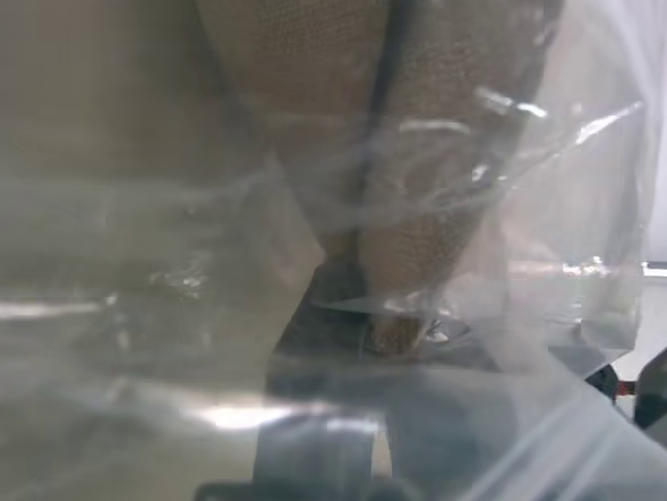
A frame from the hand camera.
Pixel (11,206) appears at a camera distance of 120 mm.
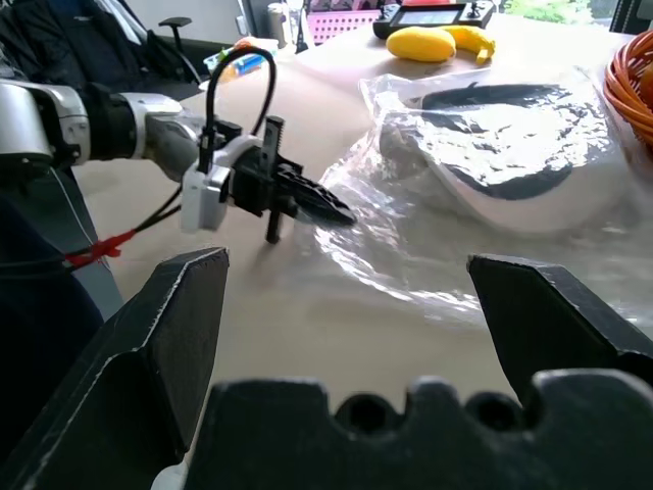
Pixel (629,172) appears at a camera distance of 305 mm.
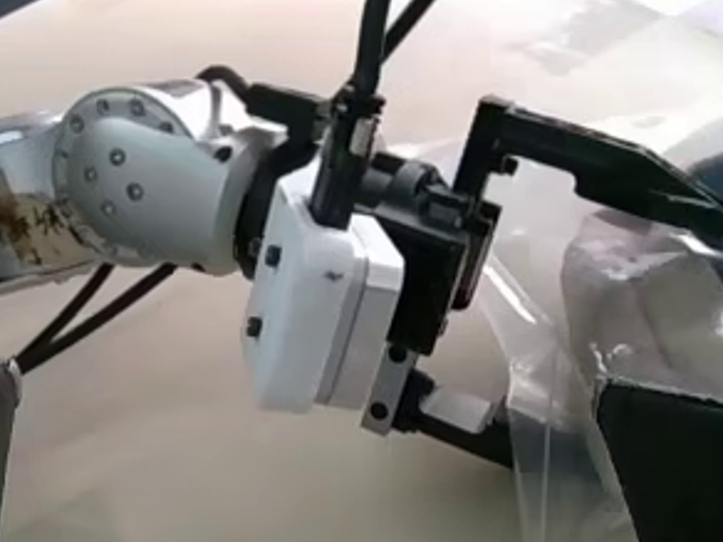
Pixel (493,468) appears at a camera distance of 285 mm.
